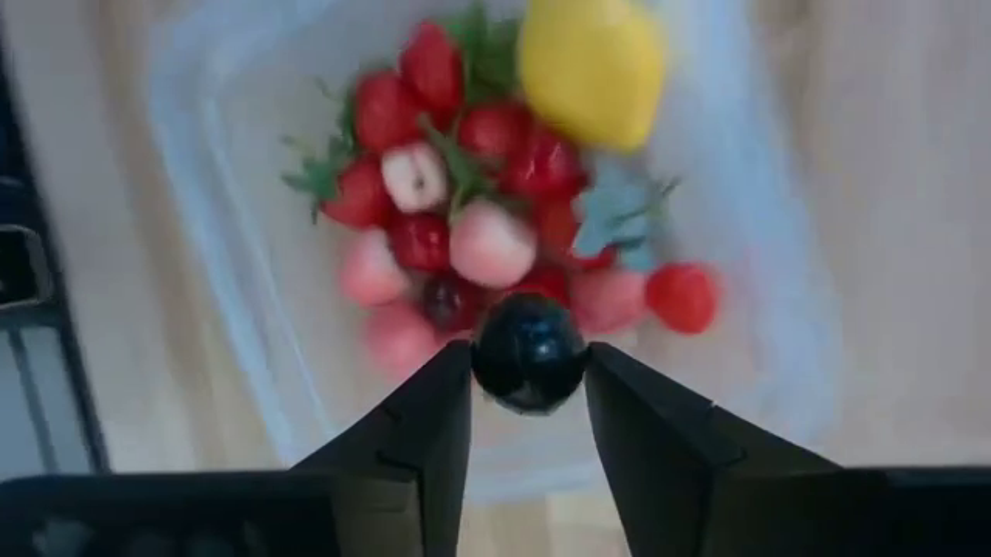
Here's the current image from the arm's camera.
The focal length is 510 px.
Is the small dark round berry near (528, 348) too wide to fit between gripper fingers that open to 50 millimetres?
No.
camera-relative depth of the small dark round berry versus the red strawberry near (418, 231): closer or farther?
Closer.
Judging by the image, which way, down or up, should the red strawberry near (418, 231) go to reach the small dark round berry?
Down.
